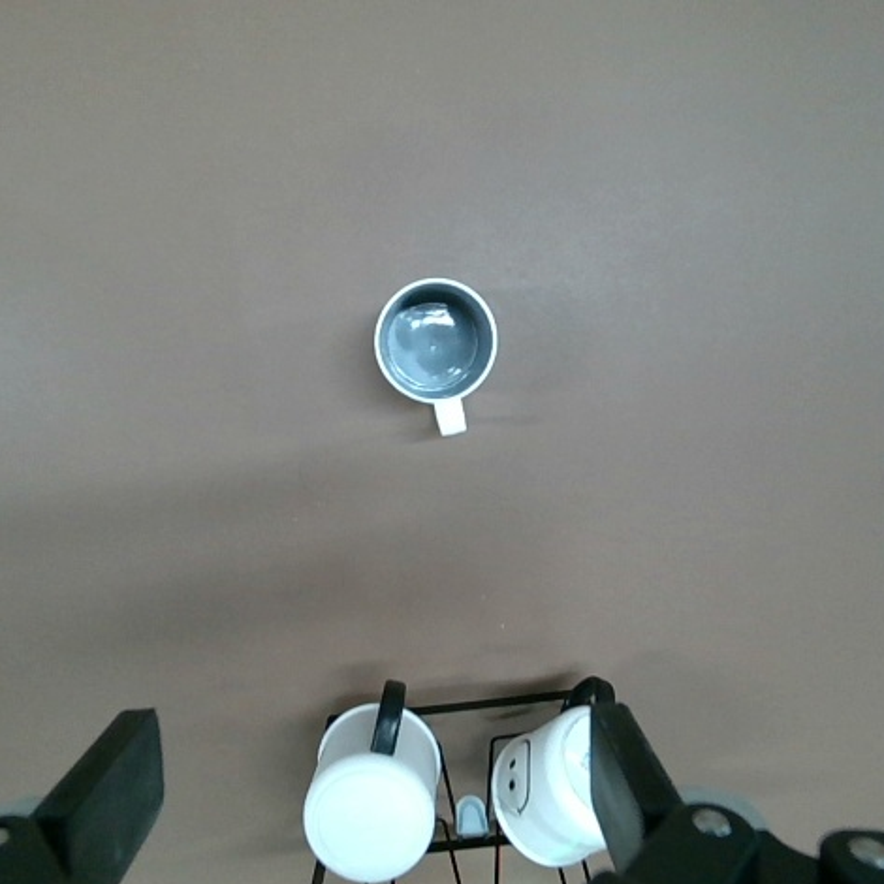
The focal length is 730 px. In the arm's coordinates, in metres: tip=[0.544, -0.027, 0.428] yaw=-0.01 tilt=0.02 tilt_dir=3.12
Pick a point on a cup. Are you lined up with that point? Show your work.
Cup: at (371, 798)
Spot straight below the gripper: (416, 465)
Error right in the image ≈ -0.029 m
Error up in the image ≈ -0.195 m
Image right, in the arm's axes = (cos(yaw), sin(yaw)) = (cos(-0.01), sin(-0.01)) = (1.000, -0.010)
Image up, in the arm's axes = (-sin(yaw), cos(yaw)) = (0.010, 1.000)
Move = error right × image right + error up × image up = -0.029 × (1.000, -0.010) + (-0.195) × (0.010, 1.000) = (-0.031, -0.195) m
New position = tip + move = (0.544, -0.027) + (-0.031, -0.195) = (0.513, -0.222) m
Length of the move = √((-0.031)² + (-0.195)²) = 0.197 m
Lined up (within 0.02 m)? 0.197 ≥ 0.02, so no
